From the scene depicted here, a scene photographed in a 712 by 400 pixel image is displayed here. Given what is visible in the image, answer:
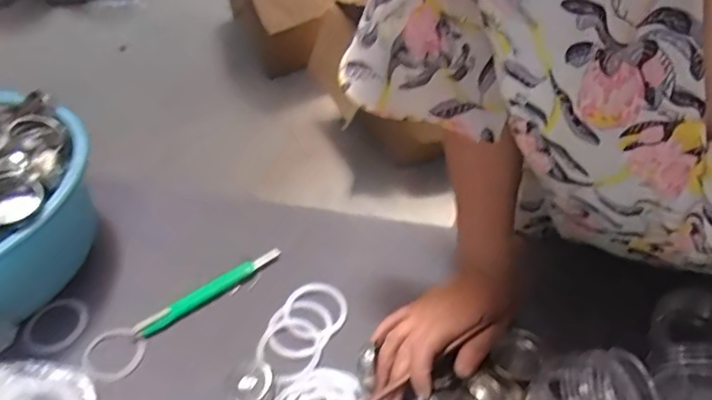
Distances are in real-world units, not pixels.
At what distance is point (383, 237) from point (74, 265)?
1.007 feet

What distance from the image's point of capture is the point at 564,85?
28.6 centimetres

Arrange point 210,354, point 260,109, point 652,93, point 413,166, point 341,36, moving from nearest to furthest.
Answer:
point 652,93 < point 210,354 < point 413,166 < point 341,36 < point 260,109

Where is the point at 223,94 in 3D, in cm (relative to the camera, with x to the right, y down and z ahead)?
(-50.8, -40.5, 212.9)

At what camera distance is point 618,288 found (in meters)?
0.562

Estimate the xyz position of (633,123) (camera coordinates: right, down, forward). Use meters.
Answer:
(0.138, -0.038, 0.277)

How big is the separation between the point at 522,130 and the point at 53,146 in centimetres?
42.6

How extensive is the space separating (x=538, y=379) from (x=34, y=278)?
0.439m

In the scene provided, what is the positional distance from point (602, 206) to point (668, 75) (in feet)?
0.375

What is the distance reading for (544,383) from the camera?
0.419m

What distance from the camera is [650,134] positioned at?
0.277 metres

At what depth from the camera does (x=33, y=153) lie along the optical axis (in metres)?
0.502

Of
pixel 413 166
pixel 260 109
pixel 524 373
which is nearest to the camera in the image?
pixel 524 373

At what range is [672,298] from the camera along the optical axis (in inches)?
18.22

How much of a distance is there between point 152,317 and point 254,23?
5.681 feet

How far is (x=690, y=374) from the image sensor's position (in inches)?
15.52

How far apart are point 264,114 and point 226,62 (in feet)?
0.887

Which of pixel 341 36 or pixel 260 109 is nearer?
pixel 341 36

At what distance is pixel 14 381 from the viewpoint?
0.449m

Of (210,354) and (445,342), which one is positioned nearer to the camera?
(445,342)

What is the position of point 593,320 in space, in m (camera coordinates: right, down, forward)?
(0.240, 0.122, 0.561)

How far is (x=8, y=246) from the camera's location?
17.95 inches

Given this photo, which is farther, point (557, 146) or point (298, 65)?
point (298, 65)
